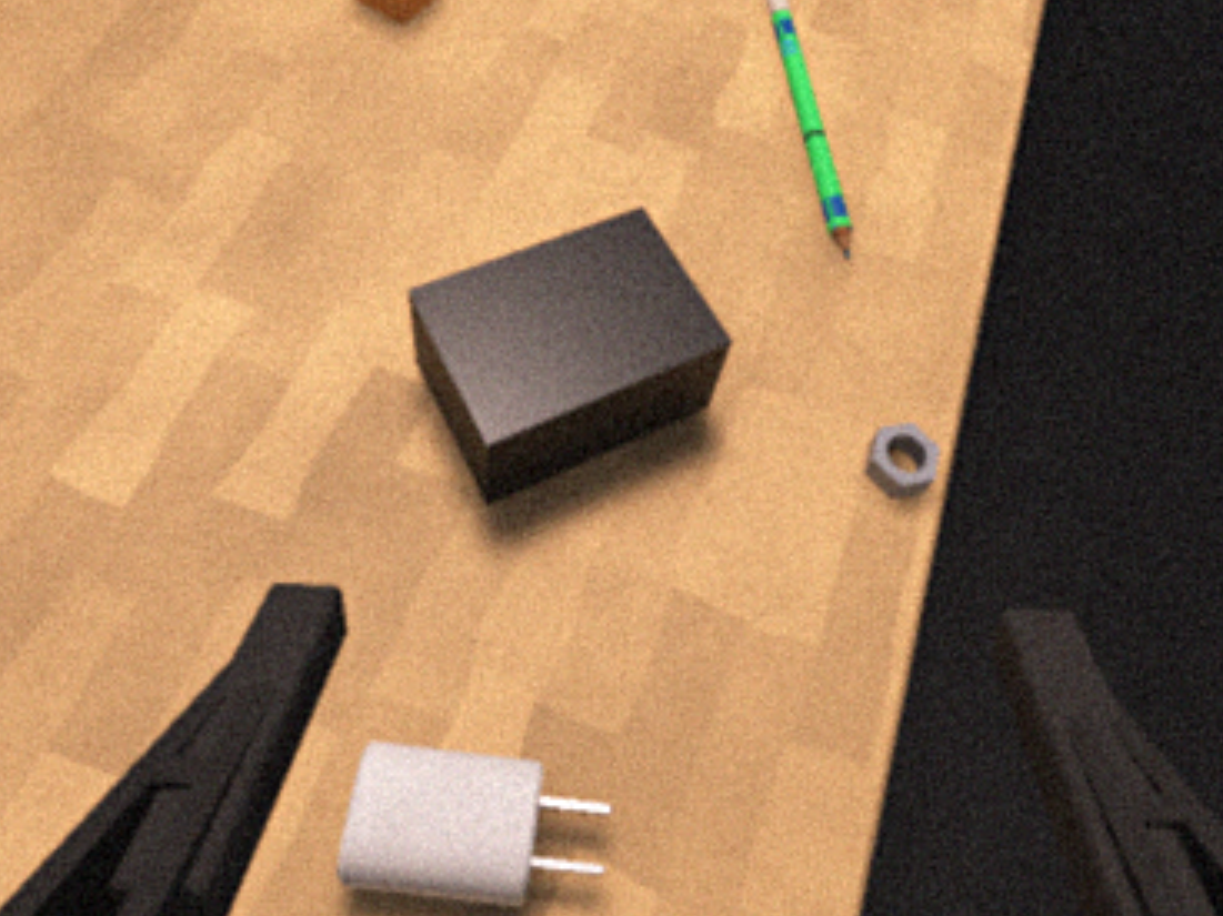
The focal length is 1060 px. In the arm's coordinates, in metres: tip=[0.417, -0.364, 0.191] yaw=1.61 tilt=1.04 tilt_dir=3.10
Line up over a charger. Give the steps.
Charger: at (448, 824)
Where the gripper would land if lowered vertically: (576, 820)
Gap right in the picture: about -0.030 m
Gap up in the picture: about -0.006 m
Picture right, in the arm's axes = (cos(yaw), sin(yaw)) = (cos(1.61), sin(1.61)) = (-0.039, 0.999)
Picture up, in the arm's axes = (-sin(yaw), cos(yaw)) = (-0.999, -0.039)
Move = gap right * picture right + gap up * picture up = -0.030 * (-0.039, 0.999) + (-0.006) * (-0.999, -0.039) = (0.007, -0.030) m
New position = tip + move = (0.417, -0.364) + (0.007, -0.030) = (0.424, -0.394) m
Length of the move = sqrt(0.007^2 + (-0.030)^2) = 0.031 m
Already lined up (within 0.02 m)? 0.031 >= 0.02, so no
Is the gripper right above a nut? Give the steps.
Nut: at (908, 444)
Where the gripper would land if lowered vertically: (576, 820)
Gap right in the picture: about 0.092 m
Gap up in the picture: about 0.108 m
Picture right, in the arm's axes = (cos(yaw), sin(yaw)) = (cos(1.61), sin(1.61)) = (-0.039, 0.999)
Picture up, in the arm's axes = (-sin(yaw), cos(yaw)) = (-0.999, -0.039)
Move = gap right * picture right + gap up * picture up = 0.092 * (-0.039, 0.999) + 0.108 * (-0.999, -0.039) = (-0.111, 0.088) m
New position = tip + move = (0.417, -0.364) + (-0.111, 0.088) = (0.306, -0.276) m
Length of the move = sqrt((-0.111)^2 + 0.088^2) = 0.142 m
Lined up (within 0.02 m)? 0.142 >= 0.02, so no
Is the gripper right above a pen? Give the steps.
Pen: at (811, 121)
Where the gripper would land if lowered vertically: (576, 820)
Gap right in the picture: about 0.067 m
Gap up in the picture: about 0.238 m
Picture right, in the arm's axes = (cos(yaw), sin(yaw)) = (cos(1.61), sin(1.61)) = (-0.039, 0.999)
Picture up, in the arm's axes = (-sin(yaw), cos(yaw)) = (-0.999, -0.039)
Move = gap right * picture right + gap up * picture up = 0.067 * (-0.039, 0.999) + 0.238 * (-0.999, -0.039) = (-0.240, 0.058) m
New position = tip + move = (0.417, -0.364) + (-0.240, 0.058) = (0.177, -0.306) m
Length of the move = sqrt((-0.240)^2 + 0.058^2) = 0.247 m
Lined up (within 0.02 m)? 0.247 >= 0.02, so no
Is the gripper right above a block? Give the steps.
Block: at (564, 351)
Where the gripper would land if lowered vertically: (576, 820)
Gap right in the picture: about -0.015 m
Gap up in the picture: about 0.109 m
Picture right, in the arm's axes = (cos(yaw), sin(yaw)) = (cos(1.61), sin(1.61)) = (-0.039, 0.999)
Picture up, in the arm's axes = (-sin(yaw), cos(yaw)) = (-0.999, -0.039)
Move = gap right * picture right + gap up * picture up = -0.015 * (-0.039, 0.999) + 0.109 * (-0.999, -0.039) = (-0.108, -0.019) m
New position = tip + move = (0.417, -0.364) + (-0.108, -0.019) = (0.309, -0.383) m
Length of the move = sqrt((-0.108)^2 + (-0.019)^2) = 0.110 m
Lined up (within 0.02 m)? 0.110 >= 0.02, so no
